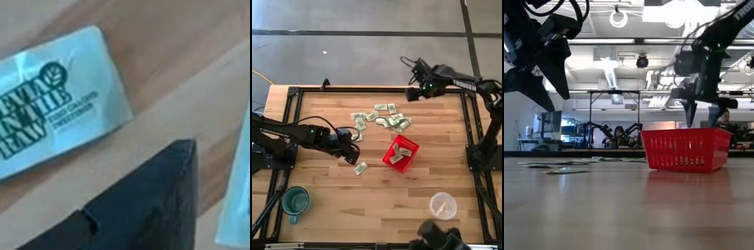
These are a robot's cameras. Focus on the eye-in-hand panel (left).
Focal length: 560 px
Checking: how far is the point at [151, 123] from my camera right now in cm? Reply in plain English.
About 20.4 cm from the camera.

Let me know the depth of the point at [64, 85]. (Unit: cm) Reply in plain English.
Somewhere near 19.6 cm.

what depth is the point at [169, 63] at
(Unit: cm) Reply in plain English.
Roughly 20.3 cm.

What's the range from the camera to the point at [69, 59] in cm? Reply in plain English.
Around 19.5 cm.

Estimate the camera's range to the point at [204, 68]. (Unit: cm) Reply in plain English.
It's 20.5 cm away.

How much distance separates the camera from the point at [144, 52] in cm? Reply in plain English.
20.1 cm from the camera.

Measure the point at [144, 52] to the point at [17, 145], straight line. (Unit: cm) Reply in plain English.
They're about 5.2 cm apart.

